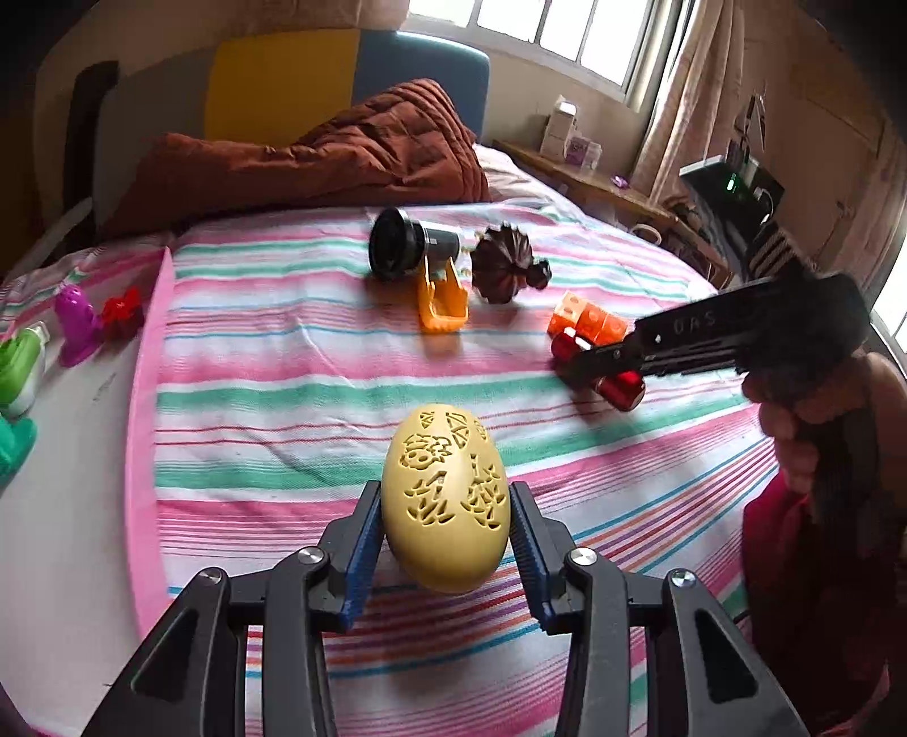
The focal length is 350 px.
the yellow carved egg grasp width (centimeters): 4.0
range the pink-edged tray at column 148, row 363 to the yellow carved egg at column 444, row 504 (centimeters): 15.9
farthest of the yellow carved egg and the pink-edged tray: pink-edged tray
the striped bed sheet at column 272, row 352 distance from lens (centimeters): 18.0
